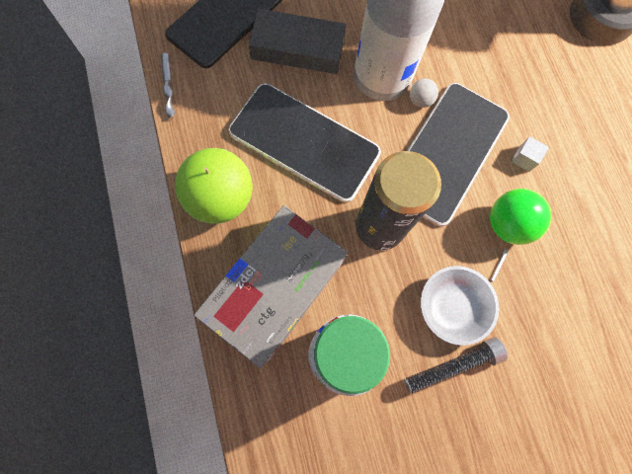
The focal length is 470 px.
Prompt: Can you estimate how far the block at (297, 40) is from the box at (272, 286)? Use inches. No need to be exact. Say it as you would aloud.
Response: Eleven inches

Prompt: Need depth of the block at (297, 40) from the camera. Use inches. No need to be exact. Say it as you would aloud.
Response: Twenty-one inches

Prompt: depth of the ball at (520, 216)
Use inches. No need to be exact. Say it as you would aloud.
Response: Eighteen inches

